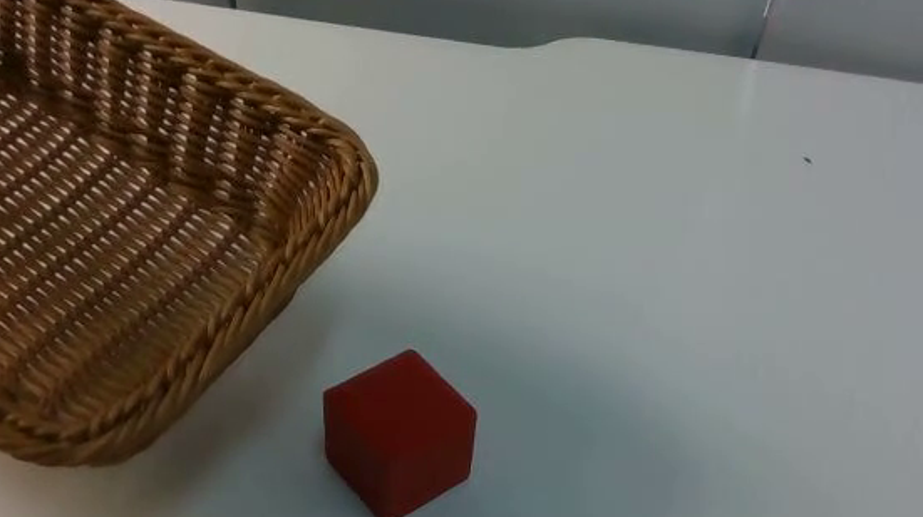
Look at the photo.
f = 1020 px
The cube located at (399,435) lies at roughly 0.44 m from the camera.
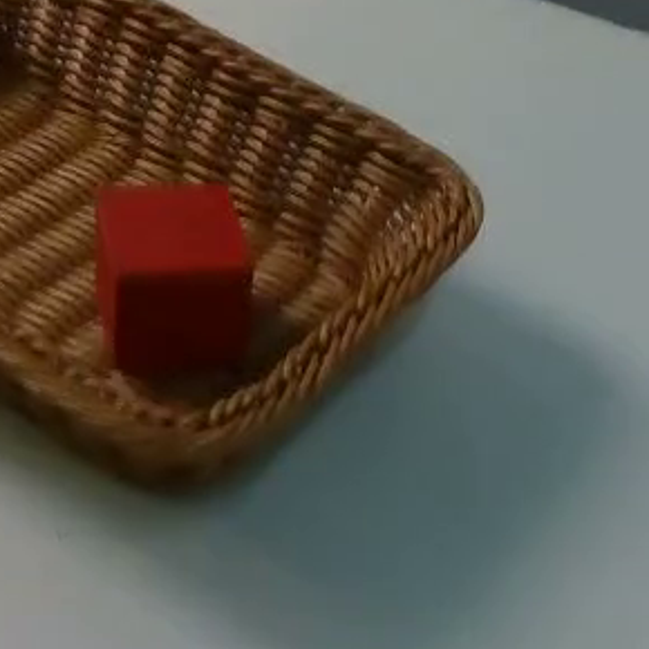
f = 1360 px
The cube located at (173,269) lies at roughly 0.49 m from the camera.
